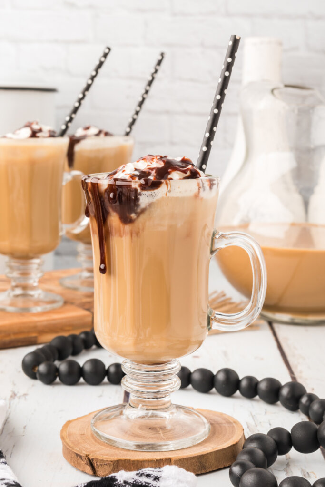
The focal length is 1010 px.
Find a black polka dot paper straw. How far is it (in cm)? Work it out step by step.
Position in the image: (218, 102)
Endpoints: (200, 169), (236, 35)
Size in pixels = √((236 - 200)² + (169 - 35)²) = 139 px
True size ≈ 7.9 cm
Depth = focal length · true size / size in pixels = 1010 · 7.9 / 139 = 57.4 cm
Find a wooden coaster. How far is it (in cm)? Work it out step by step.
Position in the image: (135, 460)
Endpoints: (63, 451), (241, 445)
Size in pixels = √((241 - 63)² + (451 - 445)²) = 178 px
True size ≈ 9.1 cm
Depth = focal length · true size / size in pixels = 1010 · 9.1 / 178 = 51.6 cm
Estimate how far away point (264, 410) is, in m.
0.594
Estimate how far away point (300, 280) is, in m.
0.759
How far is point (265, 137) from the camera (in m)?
0.804
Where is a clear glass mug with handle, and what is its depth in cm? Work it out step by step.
Position in the image: (158, 298)
Endpoints: (152, 450), (162, 181)
Size in pixels = √((162 - 152)² + (450 - 181)²) = 269 px
True size ≈ 14.1 cm
Depth = focal length · true size / size in pixels = 1010 · 14.1 / 269 = 52.9 cm
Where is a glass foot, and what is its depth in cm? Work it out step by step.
Position in the image: (150, 428)
Endpoints: (91, 425), (209, 429)
Size in pixels = √((209 - 91)² + (429 - 425)²) = 118 px
True size ≈ 6.3 cm
Depth = focal length · true size / size in pixels = 1010 · 6.3 / 118 = 53.9 cm
